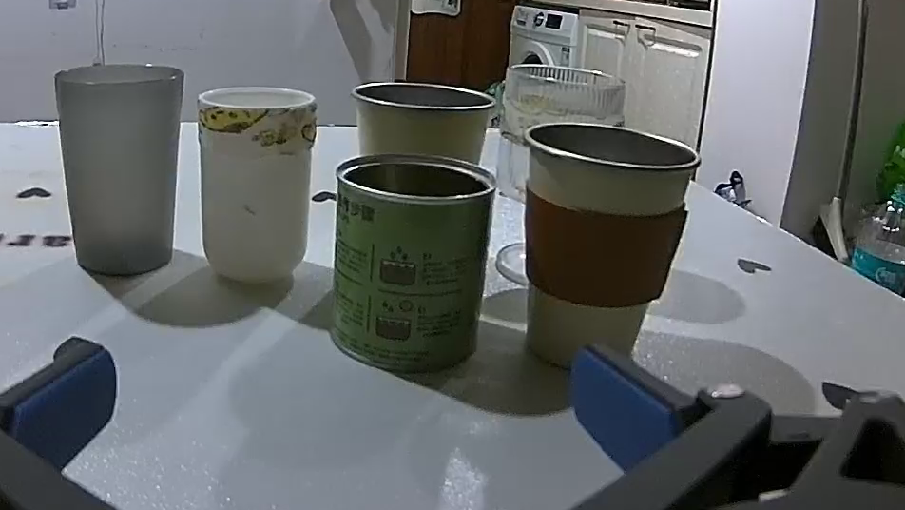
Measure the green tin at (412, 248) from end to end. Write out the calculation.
Actual span ~ 10.7 cm
Endpoints: (407, 374), (417, 156)
Span in the image = sqrt((417 - 407)**2 + (374 - 156)**2) = 218 px
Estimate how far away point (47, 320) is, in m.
0.334
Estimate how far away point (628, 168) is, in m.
0.277
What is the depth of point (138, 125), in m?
0.370
